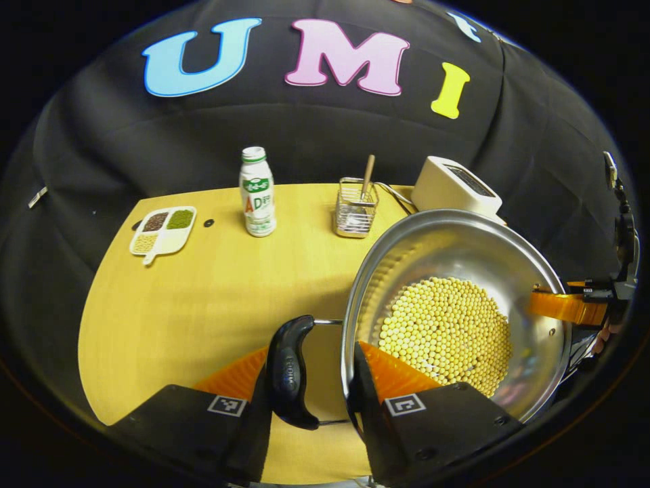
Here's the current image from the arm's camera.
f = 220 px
* **less depth (the spot at (397, 331) vs the spot at (388, 398)):** spot at (388, 398)
* **direct distance the spot at (153, 168)–the spot at (388, 398) (cm):** 75.6
* **distance between the spot at (397, 331) and the spot at (236, 146) (cm):** 63.0
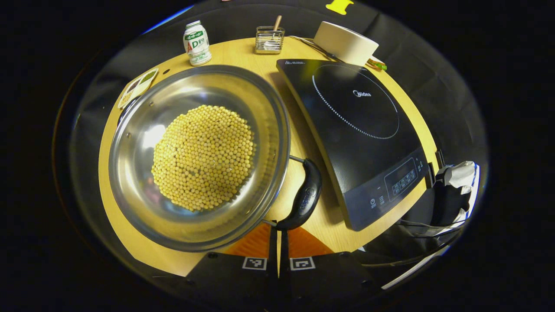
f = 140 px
* **less depth (the spot at (243, 240) vs the spot at (332, 209)):** spot at (243, 240)
* **direct distance the spot at (249, 247)–the spot at (325, 174) (cm):** 16.2
* **distance between the spot at (350, 108) and the spot at (169, 152) (cm):** 30.1
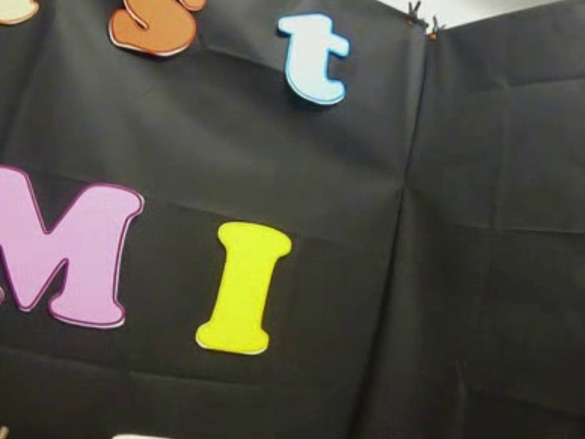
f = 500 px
* **less depth (the spot at (65, 151) vs the spot at (296, 288)):** spot at (65, 151)
* **direct distance the spot at (65, 151)–the spot at (300, 308) (cm):** 62.9
* **distance between the spot at (240, 91) and the spot at (41, 217) (cm):** 53.6
